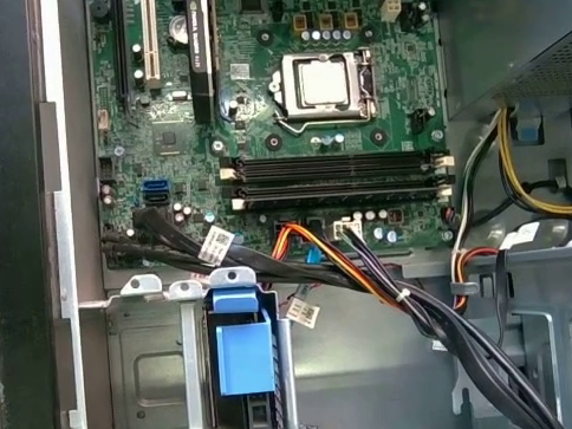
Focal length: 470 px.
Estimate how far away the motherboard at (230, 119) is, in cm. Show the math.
True span ≈ 24.5 cm
Edge pixels: (96, 119), (443, 119)
Span in pixels = 443 − 96 = 347 px
Depth = focal length × true span / span in pixels = 470 × 24.5 / 347 = 33.2 cm
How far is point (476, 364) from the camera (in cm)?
23.1
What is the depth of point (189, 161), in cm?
31.8
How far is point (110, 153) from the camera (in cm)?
31.2
